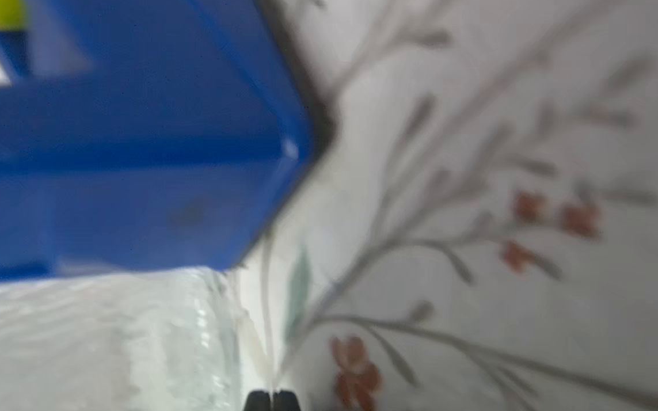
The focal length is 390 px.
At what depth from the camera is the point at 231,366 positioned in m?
0.134

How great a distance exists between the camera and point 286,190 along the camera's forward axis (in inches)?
3.35

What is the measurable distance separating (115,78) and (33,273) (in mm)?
47

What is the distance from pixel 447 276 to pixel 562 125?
0.084 ft

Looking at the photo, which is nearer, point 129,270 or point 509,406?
point 509,406

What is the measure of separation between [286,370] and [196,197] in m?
0.056

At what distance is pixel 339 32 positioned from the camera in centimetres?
7.7

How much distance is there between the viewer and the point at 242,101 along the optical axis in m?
0.071

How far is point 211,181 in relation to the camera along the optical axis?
72mm

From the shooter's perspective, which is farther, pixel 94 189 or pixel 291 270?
pixel 291 270

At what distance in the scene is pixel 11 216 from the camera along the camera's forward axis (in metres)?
0.059

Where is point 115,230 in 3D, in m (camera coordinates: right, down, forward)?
(-0.044, 0.005, 0.074)

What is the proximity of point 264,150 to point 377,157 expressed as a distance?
0.069ft

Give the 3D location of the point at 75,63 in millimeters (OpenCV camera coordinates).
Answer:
(-46, -24, 64)

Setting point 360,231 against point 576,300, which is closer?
point 576,300

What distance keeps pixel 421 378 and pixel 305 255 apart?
0.116ft

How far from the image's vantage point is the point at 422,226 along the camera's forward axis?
6.7 cm

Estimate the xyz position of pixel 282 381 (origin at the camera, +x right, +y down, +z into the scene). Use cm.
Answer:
(-1.4, 4.6, 10.8)

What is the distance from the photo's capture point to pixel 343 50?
0.077 metres

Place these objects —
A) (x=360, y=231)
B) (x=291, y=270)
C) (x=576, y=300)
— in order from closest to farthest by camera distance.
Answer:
(x=576, y=300), (x=360, y=231), (x=291, y=270)

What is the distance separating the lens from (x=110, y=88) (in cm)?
6.0

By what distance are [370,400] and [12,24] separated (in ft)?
0.421

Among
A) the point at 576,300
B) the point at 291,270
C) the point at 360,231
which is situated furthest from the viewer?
the point at 291,270
